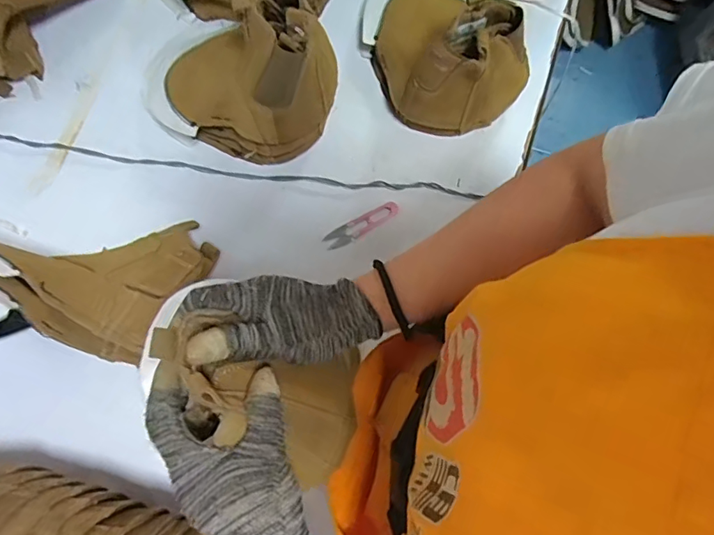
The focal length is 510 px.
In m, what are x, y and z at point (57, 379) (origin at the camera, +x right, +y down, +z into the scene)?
(-0.363, 0.136, 0.624)

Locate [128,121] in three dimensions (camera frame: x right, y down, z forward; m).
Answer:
(-0.304, -0.195, 0.680)

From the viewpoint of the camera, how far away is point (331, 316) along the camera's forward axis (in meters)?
0.381

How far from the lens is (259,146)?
2.042ft

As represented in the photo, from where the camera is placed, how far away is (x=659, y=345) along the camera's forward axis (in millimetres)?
187

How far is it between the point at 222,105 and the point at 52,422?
42.6 cm

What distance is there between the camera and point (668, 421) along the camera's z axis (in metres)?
0.170

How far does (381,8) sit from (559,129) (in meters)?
1.056

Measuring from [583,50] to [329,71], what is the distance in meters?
1.361

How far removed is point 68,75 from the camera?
699mm

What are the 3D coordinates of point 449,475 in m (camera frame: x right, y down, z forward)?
(0.053, 0.119, 0.292)

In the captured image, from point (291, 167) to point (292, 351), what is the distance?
0.350 m

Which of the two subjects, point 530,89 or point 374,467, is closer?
point 374,467

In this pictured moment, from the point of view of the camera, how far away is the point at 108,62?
2.303ft

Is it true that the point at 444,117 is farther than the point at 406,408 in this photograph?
Yes

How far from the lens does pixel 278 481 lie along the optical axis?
33.4 centimetres

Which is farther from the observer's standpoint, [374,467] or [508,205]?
[374,467]

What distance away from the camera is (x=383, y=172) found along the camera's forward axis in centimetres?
66.3

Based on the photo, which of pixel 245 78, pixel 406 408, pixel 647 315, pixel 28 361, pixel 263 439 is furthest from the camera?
pixel 28 361

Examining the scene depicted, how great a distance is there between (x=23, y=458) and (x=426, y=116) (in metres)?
0.626

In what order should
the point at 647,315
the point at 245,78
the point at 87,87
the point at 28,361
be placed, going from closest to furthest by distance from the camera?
the point at 647,315
the point at 245,78
the point at 28,361
the point at 87,87

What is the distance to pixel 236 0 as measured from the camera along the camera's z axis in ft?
1.655

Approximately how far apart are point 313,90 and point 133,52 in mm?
316
